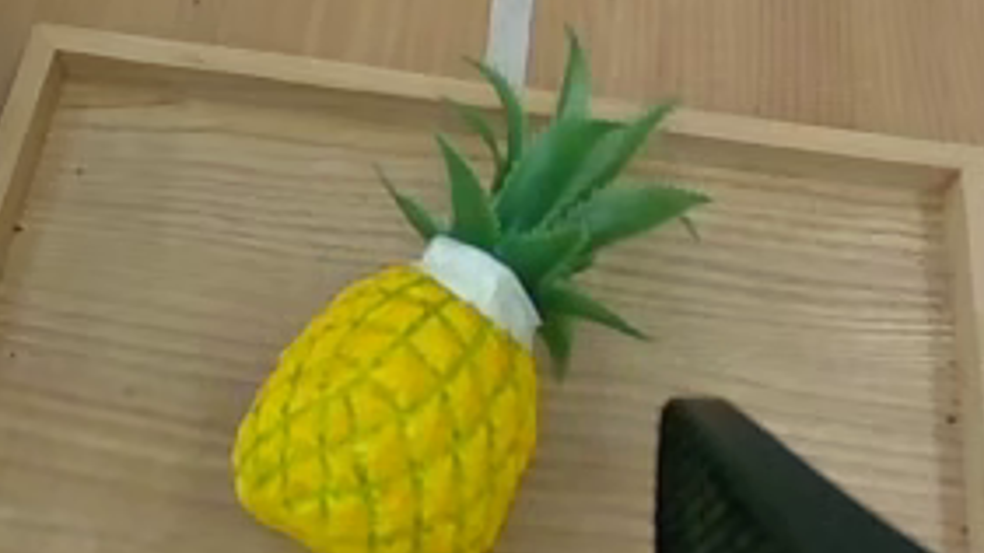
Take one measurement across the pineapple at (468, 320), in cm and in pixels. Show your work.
Real size ≈ 11.1 cm
Edge pixels: (312, 551), (605, 120)
Apparent size = √((605 - 312)² + (551 - 120)²) = 521 px
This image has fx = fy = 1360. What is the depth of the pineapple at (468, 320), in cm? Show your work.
Depth = focal length × real size / apparent size = 1360 × 11.1 / 521 = 29.0 cm
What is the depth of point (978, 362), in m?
0.33
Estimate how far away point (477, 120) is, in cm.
36.6
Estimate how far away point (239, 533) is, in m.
0.32
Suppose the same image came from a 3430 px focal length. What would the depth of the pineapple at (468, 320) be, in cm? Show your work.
Depth = focal length × real size / apparent size = 3430 × 11.1 / 521 = 73.1 cm
